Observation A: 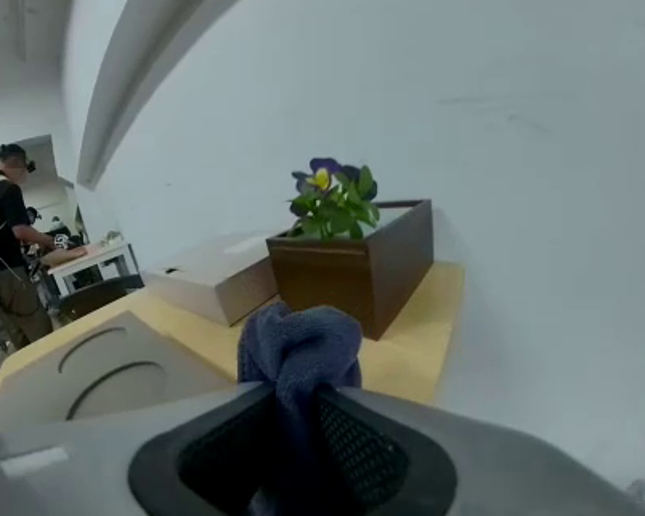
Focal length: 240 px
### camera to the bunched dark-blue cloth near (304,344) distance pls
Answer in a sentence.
The camera is separated from the bunched dark-blue cloth near (304,344) by 10.3 cm.

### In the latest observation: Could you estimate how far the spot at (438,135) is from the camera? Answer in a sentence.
The camera is separated from the spot at (438,135) by 28.9 cm.

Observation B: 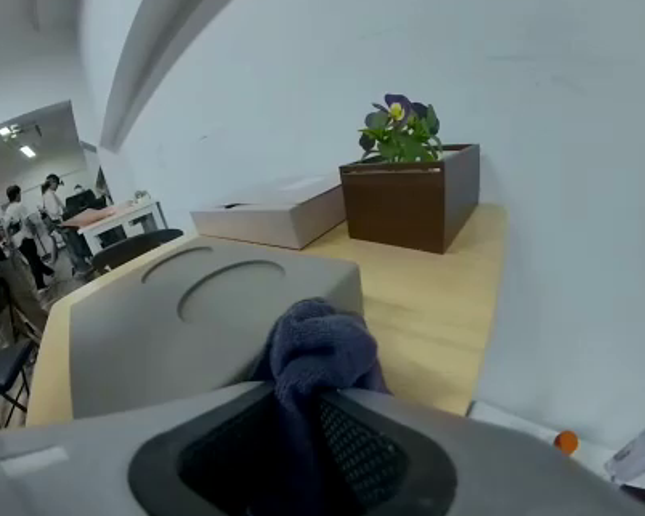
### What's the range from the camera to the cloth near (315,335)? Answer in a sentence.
Looking through the camera, the cloth near (315,335) is about 10.3 cm away.

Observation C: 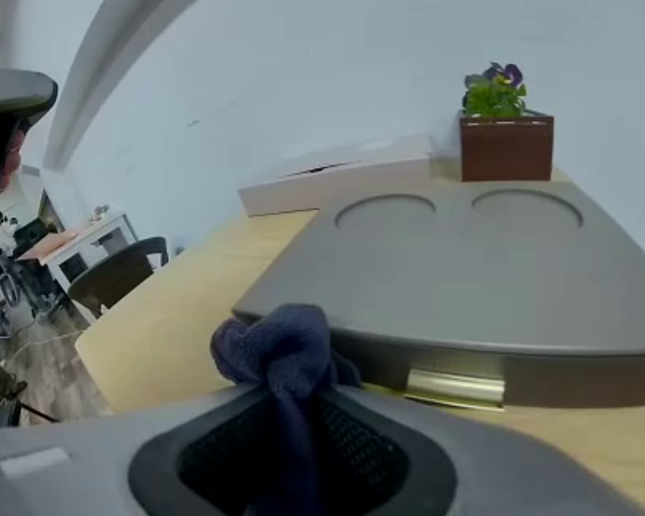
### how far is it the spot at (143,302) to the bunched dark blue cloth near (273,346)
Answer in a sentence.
The spot at (143,302) and the bunched dark blue cloth near (273,346) are 27.1 cm apart.

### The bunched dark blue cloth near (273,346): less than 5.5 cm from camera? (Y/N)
N

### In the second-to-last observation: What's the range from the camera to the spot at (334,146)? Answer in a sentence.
Looking through the camera, the spot at (334,146) is about 49.4 cm away.

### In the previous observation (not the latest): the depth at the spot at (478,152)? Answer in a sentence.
Measured from the camera, the spot at (478,152) is 32.7 cm away.

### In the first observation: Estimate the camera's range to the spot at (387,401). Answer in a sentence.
The z-distance from the camera to the spot at (387,401) is 8.3 cm.

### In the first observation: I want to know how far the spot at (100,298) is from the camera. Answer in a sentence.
In camera coordinates, the spot at (100,298) has a depth of 85.7 cm.

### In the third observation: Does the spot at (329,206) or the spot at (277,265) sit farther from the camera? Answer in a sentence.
Between the spot at (329,206) and the spot at (277,265), the object deeper in the scene is the spot at (329,206).

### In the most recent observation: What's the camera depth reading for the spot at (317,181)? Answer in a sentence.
The distance from the camera to the spot at (317,181) is 35.6 cm.

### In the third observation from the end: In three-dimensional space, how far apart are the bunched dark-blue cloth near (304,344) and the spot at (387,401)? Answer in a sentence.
The real-world distance between the bunched dark-blue cloth near (304,344) and the spot at (387,401) is approximately 4.2 cm.

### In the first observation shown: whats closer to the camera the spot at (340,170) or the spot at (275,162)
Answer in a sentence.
Of the spot at (340,170) and the spot at (275,162), the camera is closer to the spot at (340,170).

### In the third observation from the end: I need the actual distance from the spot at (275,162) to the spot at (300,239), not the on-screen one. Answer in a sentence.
Taking depth into account, the spot at (275,162) and the spot at (300,239) are 29.8 cm apart.

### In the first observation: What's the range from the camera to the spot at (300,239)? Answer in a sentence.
From the lens, the spot at (300,239) is about 23.1 cm away.

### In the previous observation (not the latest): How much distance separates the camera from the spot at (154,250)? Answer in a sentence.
The distance from the camera to the spot at (154,250) is 46.8 cm.

